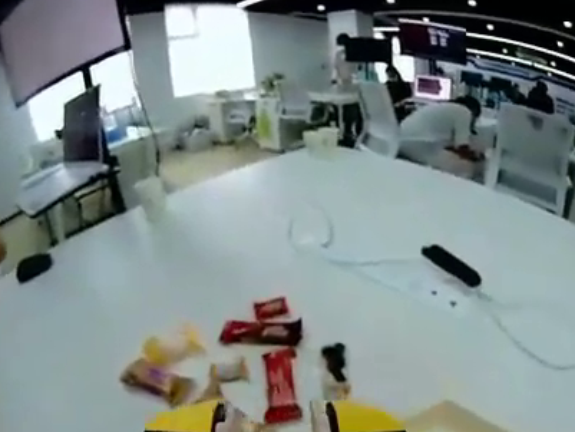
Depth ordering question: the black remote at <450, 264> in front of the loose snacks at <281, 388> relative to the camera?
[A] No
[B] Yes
A
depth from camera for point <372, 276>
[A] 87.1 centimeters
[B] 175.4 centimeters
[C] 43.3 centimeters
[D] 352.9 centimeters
C
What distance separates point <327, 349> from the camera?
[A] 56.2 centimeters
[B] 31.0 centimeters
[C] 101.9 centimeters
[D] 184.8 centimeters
B
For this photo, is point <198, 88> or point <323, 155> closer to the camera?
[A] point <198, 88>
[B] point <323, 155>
B
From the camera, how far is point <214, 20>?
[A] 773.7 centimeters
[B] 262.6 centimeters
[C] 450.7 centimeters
C
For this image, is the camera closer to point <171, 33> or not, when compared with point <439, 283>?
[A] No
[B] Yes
A
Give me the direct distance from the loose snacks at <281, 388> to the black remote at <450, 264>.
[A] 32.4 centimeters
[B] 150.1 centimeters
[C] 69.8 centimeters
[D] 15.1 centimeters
A
